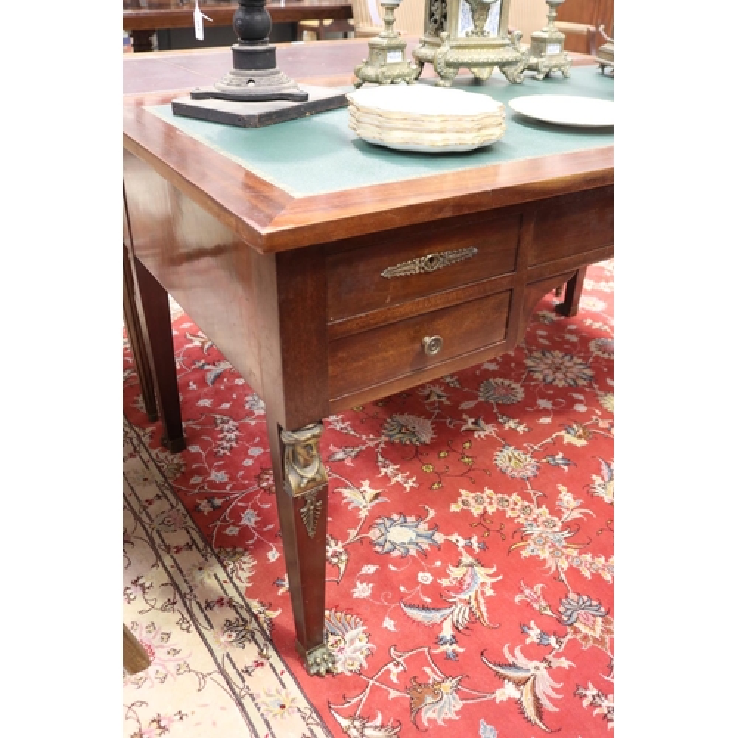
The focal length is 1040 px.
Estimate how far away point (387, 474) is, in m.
2.426
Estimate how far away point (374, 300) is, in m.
1.609
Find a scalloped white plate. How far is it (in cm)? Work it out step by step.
Pixel: (567, 109)
Edges: (508, 104), (614, 115)
Apparent span = sqrt((614 - 508)**2 + (115 - 104)**2) = 107 px
True span ~ 20.1 cm
Depth = focal length * true span / apparent span = 1040 * 20.1 / 107 = 195.4 cm
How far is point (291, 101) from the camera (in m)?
1.915
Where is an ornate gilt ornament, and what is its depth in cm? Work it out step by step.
Pixel: (306, 471)
Edges: (301, 428), (312, 536)
Apparent span = sqrt((312 - 301)**2 + (536 - 428)**2) = 109 px
True span ~ 17.8 cm
Depth = focal length * true span / apparent span = 1040 * 17.8 / 109 = 169.8 cm
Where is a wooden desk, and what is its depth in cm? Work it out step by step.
Pixel: (340, 276)
Edges: (140, 307), (610, 241)
Apparent span = sqrt((610 - 140)**2 + (307 - 241)**2) = 475 px
True span ~ 75.6 cm
Depth = focal length * true span / apparent span = 1040 * 75.6 / 475 = 165.5 cm
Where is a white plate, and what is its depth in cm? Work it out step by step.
Pixel: (424, 101)
Edges: (347, 96), (504, 107)
Apparent span = sqrt((504 - 347)**2 + (107 - 96)**2) = 157 px
True span ~ 27.1 cm
Depth = focal length * true span / apparent span = 1040 * 27.1 / 157 = 179.5 cm
